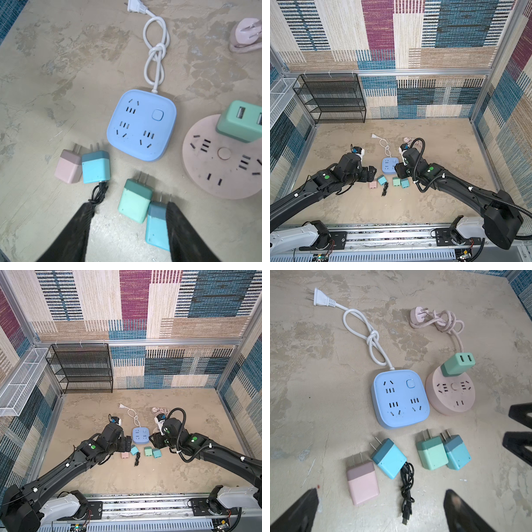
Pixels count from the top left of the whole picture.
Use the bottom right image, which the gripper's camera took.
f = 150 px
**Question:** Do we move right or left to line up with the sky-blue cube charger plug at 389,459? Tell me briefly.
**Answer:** The sky-blue cube charger plug at 389,459? right.

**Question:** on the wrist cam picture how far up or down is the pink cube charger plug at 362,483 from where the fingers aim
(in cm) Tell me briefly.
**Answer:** Just 11.0 cm down.

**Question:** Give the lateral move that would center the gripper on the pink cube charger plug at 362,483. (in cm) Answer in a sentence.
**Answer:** I'd say 2.5 cm to the left.

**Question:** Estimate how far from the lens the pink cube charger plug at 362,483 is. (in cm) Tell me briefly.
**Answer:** Close to 21.1 cm.

